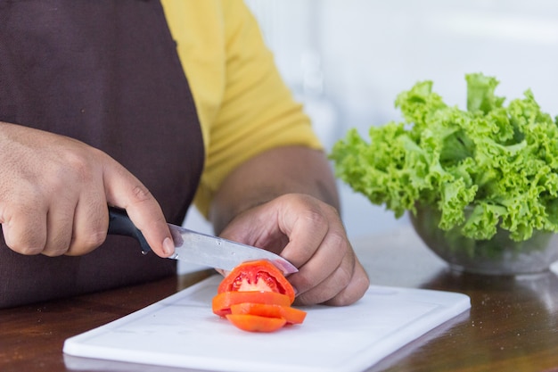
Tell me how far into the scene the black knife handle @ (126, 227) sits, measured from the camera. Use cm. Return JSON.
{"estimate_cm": 115.7}
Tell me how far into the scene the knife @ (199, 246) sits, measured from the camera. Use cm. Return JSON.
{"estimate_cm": 119.2}
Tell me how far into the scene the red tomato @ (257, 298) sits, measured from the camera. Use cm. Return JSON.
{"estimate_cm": 111.6}
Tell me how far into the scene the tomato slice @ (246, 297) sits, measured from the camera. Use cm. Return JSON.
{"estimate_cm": 112.0}
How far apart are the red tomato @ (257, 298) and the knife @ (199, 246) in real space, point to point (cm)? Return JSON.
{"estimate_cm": 10.0}
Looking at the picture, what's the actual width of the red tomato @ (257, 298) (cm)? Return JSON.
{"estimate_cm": 6.0}
